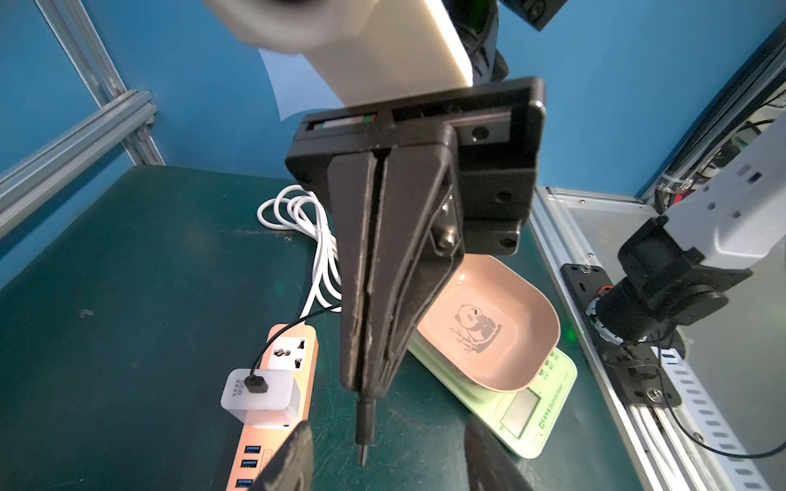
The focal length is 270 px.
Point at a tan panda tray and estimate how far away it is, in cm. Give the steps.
Location: (489, 323)
Edge pixels: (461, 373), (524, 280)
Span in the image = √((524 - 461)² + (373 - 280)²) = 112 px
Real span ≈ 12.7 cm
Depth = focal length · real span / span in the image = 270 · 12.7 / 112 = 30.6 cm
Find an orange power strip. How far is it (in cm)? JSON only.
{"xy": [260, 442], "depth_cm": 22.8}
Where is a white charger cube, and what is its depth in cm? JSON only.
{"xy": [268, 408], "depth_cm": 19.9}
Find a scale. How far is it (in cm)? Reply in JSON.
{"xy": [520, 415], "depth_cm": 27.3}
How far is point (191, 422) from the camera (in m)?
0.256
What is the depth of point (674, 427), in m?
0.299
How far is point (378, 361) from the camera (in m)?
0.090
